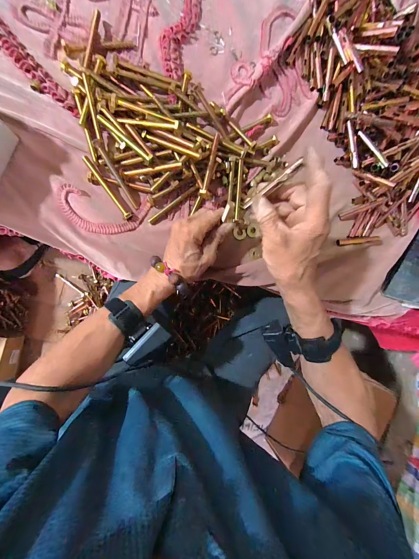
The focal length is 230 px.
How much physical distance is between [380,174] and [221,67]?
344 millimetres

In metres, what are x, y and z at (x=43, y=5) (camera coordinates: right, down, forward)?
(-0.249, -0.410, 0.350)

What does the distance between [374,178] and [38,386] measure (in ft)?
1.978

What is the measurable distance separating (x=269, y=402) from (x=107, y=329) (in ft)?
2.634

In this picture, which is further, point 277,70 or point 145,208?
point 277,70

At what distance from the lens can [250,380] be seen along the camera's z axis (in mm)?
506

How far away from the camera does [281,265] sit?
27.2 cm

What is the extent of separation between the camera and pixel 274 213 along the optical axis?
27.7cm

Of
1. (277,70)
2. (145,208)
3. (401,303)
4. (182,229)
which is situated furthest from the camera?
(401,303)

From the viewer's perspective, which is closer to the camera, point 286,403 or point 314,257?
point 314,257

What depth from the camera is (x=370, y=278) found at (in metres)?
0.449

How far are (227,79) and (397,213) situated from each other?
0.408 metres

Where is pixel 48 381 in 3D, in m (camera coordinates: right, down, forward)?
(-0.182, 0.115, 0.264)

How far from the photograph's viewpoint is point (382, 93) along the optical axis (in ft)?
1.335

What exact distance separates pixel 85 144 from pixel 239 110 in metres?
0.265

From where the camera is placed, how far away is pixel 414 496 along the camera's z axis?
0.672 metres

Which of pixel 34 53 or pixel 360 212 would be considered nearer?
pixel 34 53

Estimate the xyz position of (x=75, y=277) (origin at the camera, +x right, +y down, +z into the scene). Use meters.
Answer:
(-0.438, -0.008, 0.765)

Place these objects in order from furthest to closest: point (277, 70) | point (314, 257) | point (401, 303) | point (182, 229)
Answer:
1. point (401, 303)
2. point (277, 70)
3. point (182, 229)
4. point (314, 257)

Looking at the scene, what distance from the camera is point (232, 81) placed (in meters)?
0.409

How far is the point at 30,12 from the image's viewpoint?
34.6cm

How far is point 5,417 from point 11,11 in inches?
21.38

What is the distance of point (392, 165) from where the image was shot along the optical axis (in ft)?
1.371
